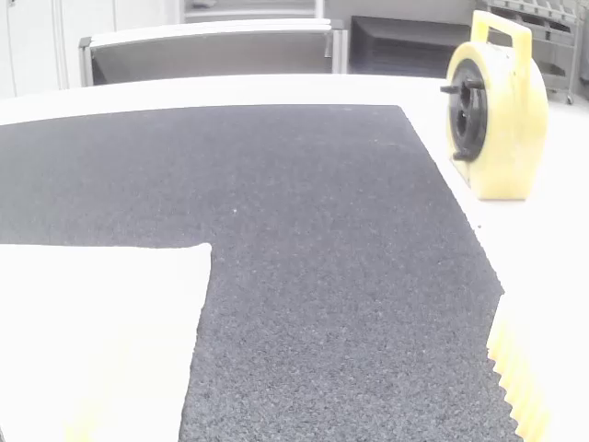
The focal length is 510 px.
**Question:** Depth-wise, which is further back, point (x=469, y=91) or point (x=49, y=235)?
**Answer:** point (x=469, y=91)

**Question:** how far between point (x=36, y=267) and point (x=49, y=235)
**Answer:** ~5.9 cm

**Question:** What's the distance to point (x=160, y=296) from the camera position?
**Answer:** ~41.5 cm

**Question:** Is point (x=182, y=62) nearer to the point the photo was taken from than point (x=36, y=267)? (yes/no)
**Answer:** no

**Question:** Estimate the camera's range to point (x=370, y=200).
**Answer:** ~56.3 cm

**Question:** How far back from the lens is point (x=47, y=272)?
**Answer:** ~43.6 cm

